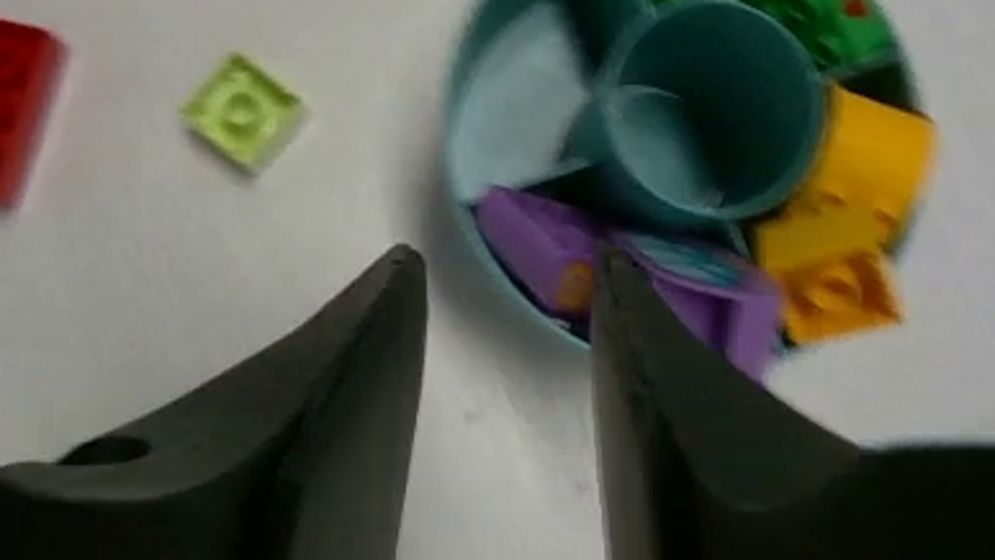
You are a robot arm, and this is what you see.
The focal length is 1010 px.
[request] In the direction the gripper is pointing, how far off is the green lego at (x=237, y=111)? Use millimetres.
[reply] 162
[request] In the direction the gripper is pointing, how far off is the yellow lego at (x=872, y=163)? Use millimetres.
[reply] 102
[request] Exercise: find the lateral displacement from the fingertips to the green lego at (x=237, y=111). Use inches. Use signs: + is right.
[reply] -4.3
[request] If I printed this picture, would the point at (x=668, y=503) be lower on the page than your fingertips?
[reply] yes
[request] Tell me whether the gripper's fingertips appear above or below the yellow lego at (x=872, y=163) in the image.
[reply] below
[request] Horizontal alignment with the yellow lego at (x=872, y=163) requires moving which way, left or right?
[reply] right
